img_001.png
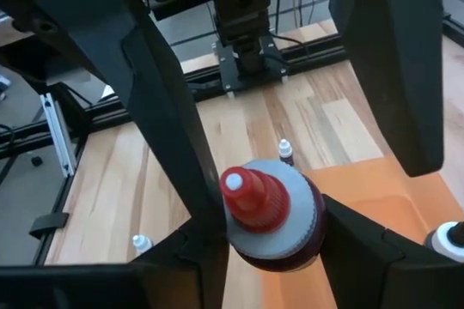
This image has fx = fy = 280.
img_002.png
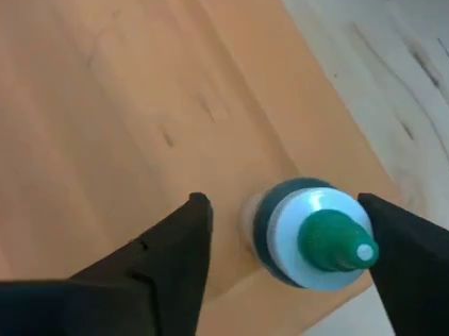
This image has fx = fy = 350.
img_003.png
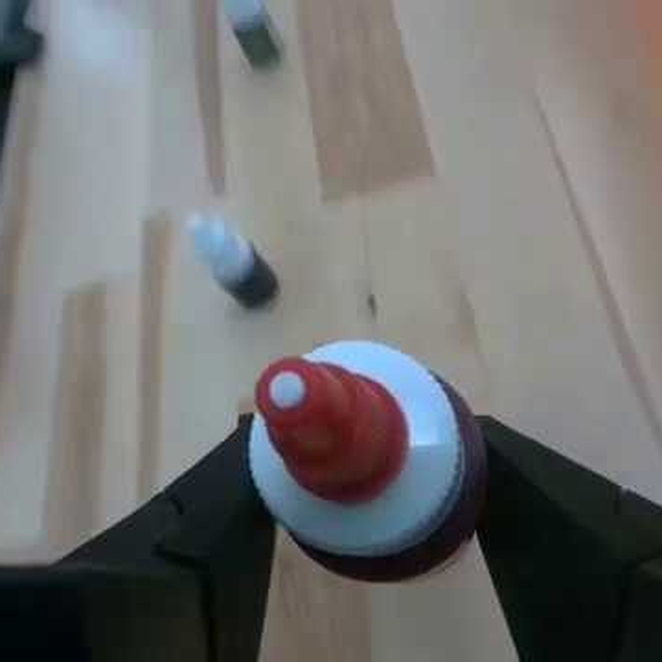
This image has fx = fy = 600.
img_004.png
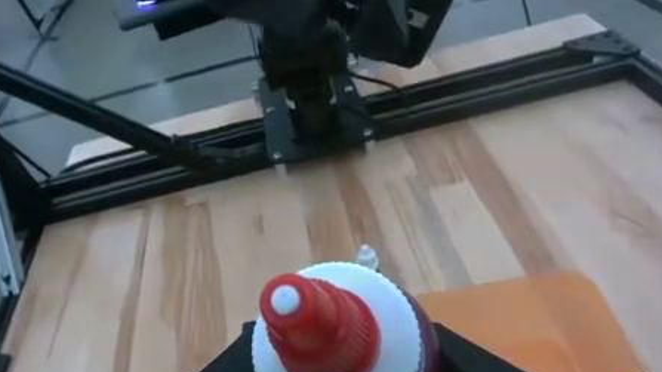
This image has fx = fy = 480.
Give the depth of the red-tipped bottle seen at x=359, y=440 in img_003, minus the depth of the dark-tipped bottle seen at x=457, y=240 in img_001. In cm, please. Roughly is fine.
-12 cm
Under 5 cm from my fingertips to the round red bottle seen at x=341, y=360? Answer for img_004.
Yep
